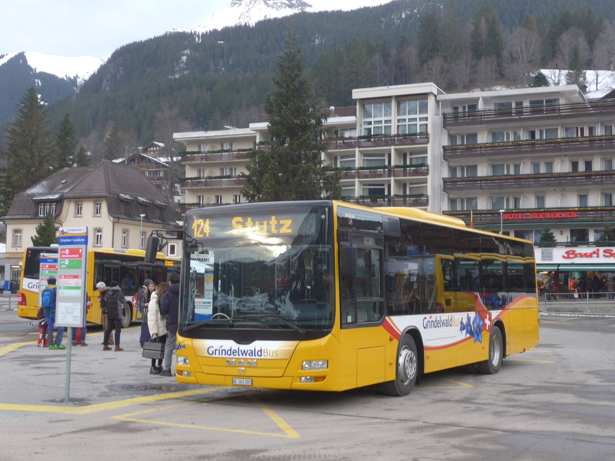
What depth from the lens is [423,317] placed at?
39.7ft

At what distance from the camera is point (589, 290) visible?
57.9 meters

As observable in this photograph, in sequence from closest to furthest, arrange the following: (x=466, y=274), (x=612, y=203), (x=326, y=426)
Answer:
(x=326, y=426), (x=466, y=274), (x=612, y=203)

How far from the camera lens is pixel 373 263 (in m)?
10.9

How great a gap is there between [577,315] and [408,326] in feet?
108

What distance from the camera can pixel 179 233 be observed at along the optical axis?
11.3 metres

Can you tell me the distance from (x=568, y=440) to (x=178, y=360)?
5.41m

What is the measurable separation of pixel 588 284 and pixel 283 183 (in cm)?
2759

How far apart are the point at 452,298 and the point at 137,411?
19.9 ft

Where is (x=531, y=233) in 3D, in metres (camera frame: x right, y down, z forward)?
(19.73, 0.29, 65.19)

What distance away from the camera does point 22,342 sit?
823 inches

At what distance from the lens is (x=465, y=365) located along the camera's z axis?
15180mm

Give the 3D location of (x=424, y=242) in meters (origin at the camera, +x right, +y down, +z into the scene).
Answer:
(1.98, 0.19, 12.52)

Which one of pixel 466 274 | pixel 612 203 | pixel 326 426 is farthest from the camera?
pixel 612 203

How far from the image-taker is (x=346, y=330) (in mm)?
10078

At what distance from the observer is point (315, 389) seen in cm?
984

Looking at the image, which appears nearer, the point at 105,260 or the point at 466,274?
the point at 466,274

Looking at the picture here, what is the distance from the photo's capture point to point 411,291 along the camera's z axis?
11.9 metres

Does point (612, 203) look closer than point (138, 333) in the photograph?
No

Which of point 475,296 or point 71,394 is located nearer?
point 71,394

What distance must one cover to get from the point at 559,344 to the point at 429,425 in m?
14.6

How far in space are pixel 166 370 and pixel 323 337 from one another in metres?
5.09

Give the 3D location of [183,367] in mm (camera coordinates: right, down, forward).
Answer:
(-1780, 1965, 10656)
